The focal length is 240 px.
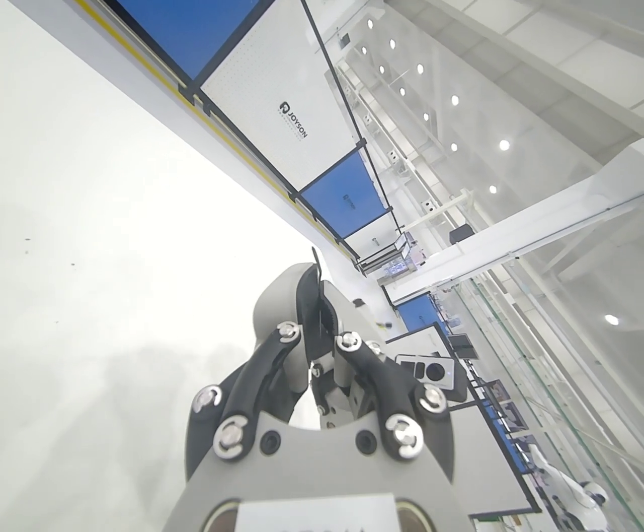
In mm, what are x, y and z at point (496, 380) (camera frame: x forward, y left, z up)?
(3935, -3149, -1741)

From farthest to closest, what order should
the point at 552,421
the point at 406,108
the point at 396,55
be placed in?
the point at 406,108 → the point at 396,55 → the point at 552,421

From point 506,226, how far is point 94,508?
396.3 cm

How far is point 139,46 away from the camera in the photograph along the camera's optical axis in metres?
1.491

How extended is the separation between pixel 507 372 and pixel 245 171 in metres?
5.343

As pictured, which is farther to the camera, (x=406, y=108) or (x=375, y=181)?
(x=406, y=108)

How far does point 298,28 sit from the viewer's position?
1513mm

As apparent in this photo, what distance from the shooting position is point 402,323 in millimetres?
3654

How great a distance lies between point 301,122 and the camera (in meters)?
2.002

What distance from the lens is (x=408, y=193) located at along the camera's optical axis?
5070 millimetres

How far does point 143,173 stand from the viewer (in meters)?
0.290

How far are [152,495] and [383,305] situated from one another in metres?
3.655

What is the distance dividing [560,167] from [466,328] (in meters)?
2.903

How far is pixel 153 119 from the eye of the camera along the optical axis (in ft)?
1.165

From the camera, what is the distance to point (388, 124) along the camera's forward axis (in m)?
5.412

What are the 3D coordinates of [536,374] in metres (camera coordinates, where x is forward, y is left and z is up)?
(3.919, -3.874, -1.641)

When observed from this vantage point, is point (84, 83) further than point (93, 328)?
Yes
